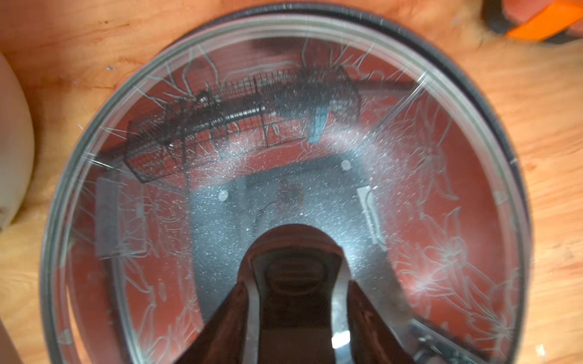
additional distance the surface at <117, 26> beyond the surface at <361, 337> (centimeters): 15.3
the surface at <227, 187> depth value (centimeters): 13.7
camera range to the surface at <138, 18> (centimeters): 22.2
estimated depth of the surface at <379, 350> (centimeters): 6.3
